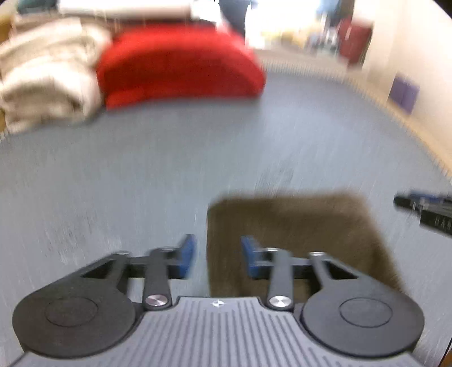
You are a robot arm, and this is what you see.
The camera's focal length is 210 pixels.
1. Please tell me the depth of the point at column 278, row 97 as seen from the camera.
about 30.6 inches
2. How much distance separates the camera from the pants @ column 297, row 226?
about 10.6 inches
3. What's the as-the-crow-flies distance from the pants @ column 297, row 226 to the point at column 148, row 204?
about 10.4 inches
